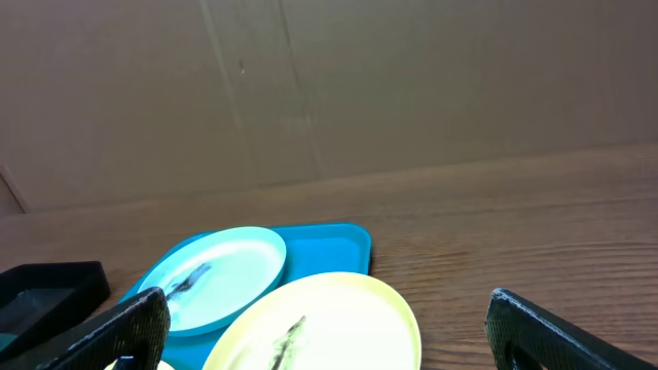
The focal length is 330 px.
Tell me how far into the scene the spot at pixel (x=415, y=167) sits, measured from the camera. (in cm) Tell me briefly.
61.4 cm, roughly.
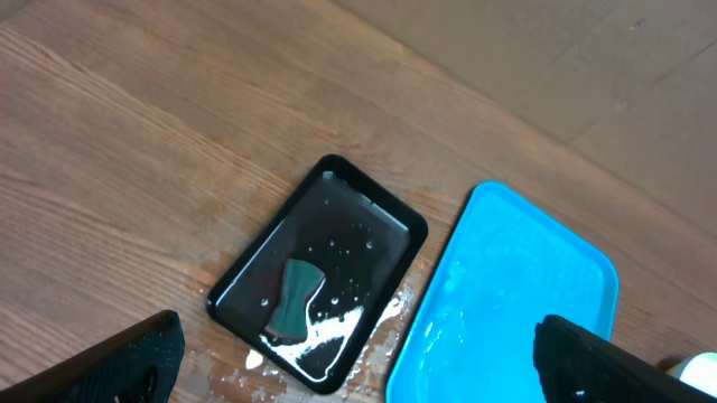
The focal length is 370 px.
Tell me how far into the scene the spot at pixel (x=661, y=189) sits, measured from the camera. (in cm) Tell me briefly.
72.8 cm, roughly.
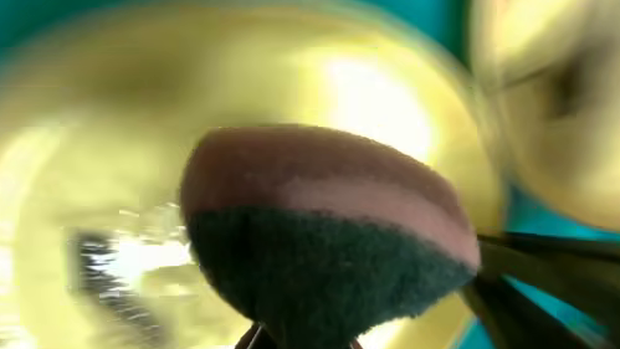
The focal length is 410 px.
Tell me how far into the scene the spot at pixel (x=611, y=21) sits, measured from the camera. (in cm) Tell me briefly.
16.3 cm, roughly.
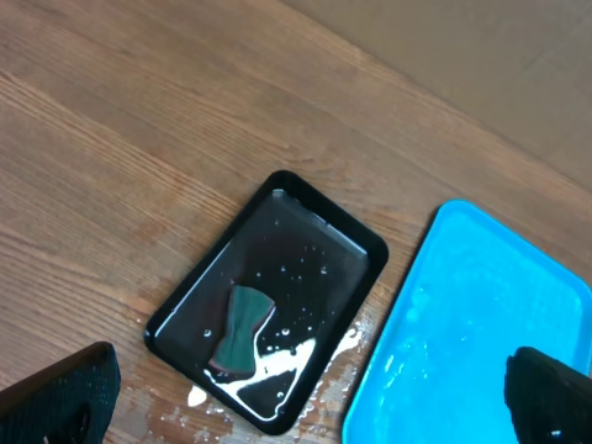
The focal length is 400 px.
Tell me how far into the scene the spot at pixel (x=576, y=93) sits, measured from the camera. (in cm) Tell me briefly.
59.2 cm, roughly.
